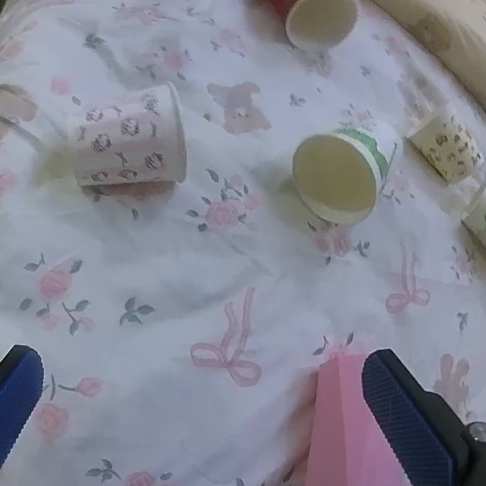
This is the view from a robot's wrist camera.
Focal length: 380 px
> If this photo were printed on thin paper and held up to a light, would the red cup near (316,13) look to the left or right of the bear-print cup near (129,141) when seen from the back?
Left.
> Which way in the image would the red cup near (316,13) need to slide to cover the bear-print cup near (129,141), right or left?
Left.
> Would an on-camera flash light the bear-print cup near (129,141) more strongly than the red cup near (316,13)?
Yes.
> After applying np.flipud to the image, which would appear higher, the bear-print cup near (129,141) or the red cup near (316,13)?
The bear-print cup.
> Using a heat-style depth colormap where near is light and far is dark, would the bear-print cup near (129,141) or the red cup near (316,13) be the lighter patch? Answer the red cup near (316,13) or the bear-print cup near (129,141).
The bear-print cup.
